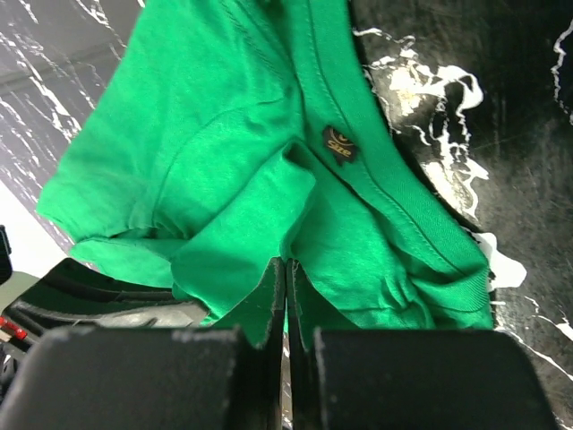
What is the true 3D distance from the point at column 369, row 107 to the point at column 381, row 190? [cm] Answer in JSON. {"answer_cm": 3.7}
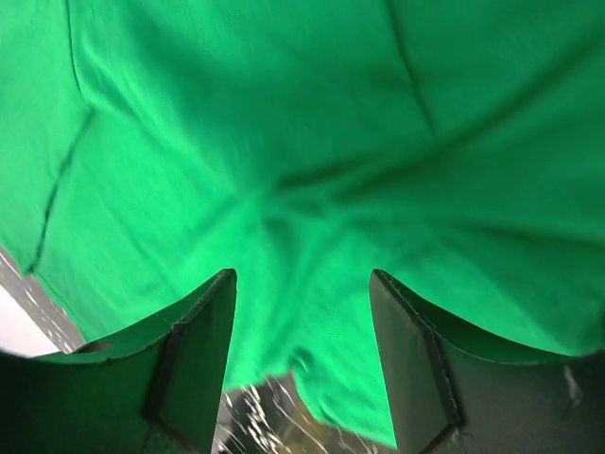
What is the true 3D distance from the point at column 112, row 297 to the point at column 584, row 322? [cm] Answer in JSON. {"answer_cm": 37.9}
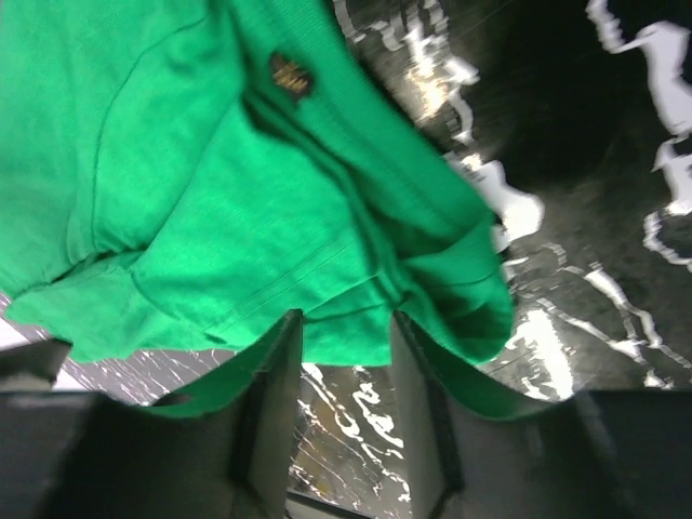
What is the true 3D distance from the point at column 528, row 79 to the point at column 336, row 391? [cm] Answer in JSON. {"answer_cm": 23.6}
